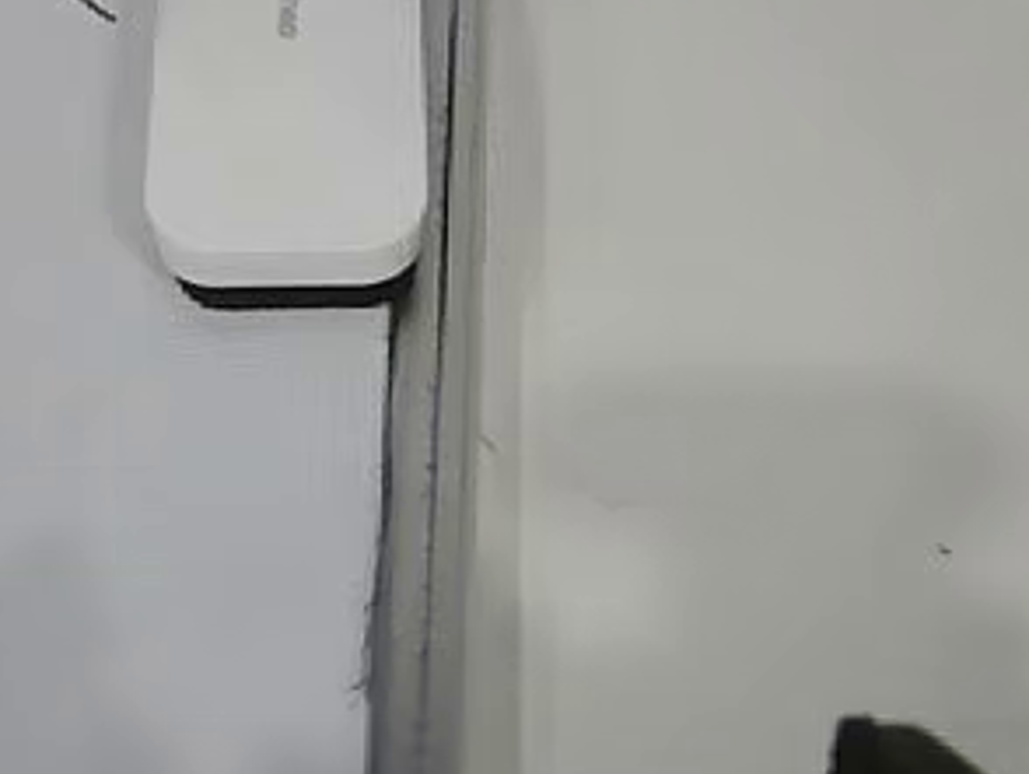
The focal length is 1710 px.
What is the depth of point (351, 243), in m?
0.37
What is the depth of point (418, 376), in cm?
37.3
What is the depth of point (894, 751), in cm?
10.9
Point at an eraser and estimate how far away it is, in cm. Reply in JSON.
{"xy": [288, 89], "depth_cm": 39.6}
